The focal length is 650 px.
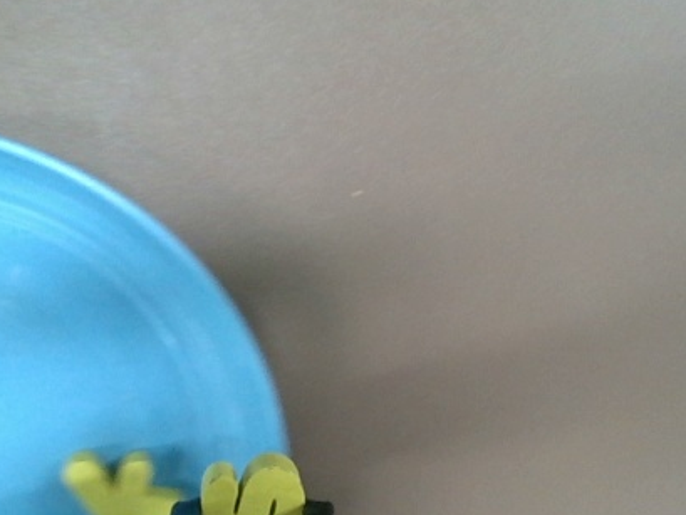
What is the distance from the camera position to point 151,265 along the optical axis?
0.168 meters

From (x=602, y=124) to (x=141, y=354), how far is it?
0.167 meters

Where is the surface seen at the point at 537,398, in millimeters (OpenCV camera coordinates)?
(67, 49, 229)

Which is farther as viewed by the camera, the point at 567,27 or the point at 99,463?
the point at 567,27

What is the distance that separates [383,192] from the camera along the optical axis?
0.203 m

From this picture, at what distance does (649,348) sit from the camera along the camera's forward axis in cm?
24.2

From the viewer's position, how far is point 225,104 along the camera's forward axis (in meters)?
0.185

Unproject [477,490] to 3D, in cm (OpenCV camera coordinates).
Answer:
(4.6, 8.1, 22.4)

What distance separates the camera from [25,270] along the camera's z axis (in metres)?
0.165

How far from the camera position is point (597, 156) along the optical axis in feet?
0.745

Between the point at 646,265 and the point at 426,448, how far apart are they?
0.102 meters

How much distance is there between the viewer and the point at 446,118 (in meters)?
0.208

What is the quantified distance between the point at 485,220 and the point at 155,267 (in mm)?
107

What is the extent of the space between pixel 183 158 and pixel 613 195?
14.5 cm

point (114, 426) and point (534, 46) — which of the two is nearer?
point (114, 426)

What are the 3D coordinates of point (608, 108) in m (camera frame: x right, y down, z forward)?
(0.088, -0.049, 0.227)

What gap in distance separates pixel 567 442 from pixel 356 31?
0.158m

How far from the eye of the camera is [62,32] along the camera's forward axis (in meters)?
0.169

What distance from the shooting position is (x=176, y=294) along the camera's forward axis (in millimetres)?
170

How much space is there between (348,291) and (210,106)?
0.068 metres

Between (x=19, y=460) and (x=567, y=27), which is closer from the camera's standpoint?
(x=19, y=460)
